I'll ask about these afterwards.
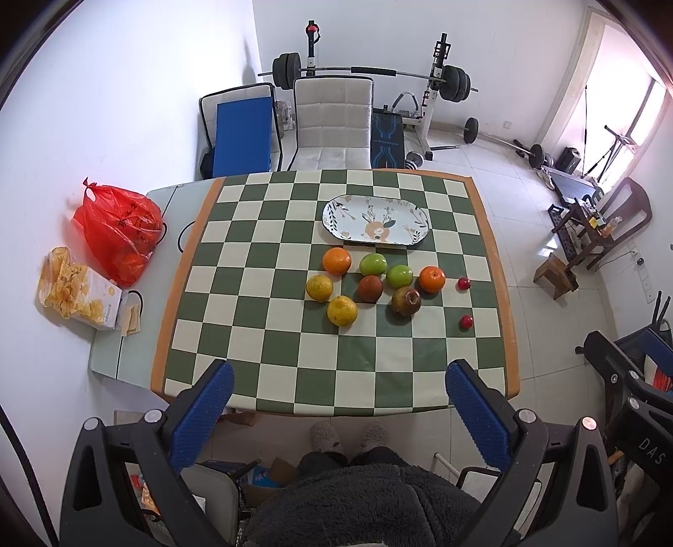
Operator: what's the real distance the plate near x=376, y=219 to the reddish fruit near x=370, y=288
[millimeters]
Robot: 226
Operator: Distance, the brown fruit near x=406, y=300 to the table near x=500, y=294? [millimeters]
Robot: 289
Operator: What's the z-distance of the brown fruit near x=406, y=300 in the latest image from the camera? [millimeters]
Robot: 514
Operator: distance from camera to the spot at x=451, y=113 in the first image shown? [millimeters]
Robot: 1970
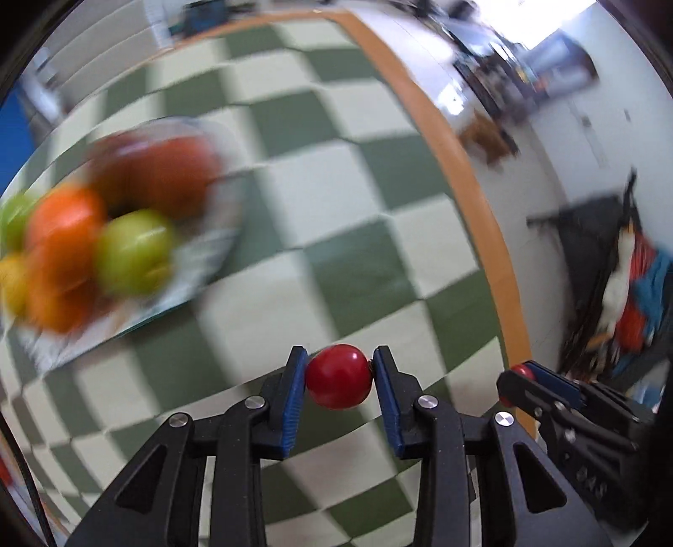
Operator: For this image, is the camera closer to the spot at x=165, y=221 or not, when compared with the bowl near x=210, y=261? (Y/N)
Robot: Y
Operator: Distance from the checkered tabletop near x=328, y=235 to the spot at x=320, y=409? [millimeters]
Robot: 141
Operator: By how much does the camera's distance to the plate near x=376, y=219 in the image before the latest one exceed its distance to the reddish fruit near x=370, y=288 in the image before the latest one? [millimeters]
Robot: 130
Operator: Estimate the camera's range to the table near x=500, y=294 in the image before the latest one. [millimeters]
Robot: 575
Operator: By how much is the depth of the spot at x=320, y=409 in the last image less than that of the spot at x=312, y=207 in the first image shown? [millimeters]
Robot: 497
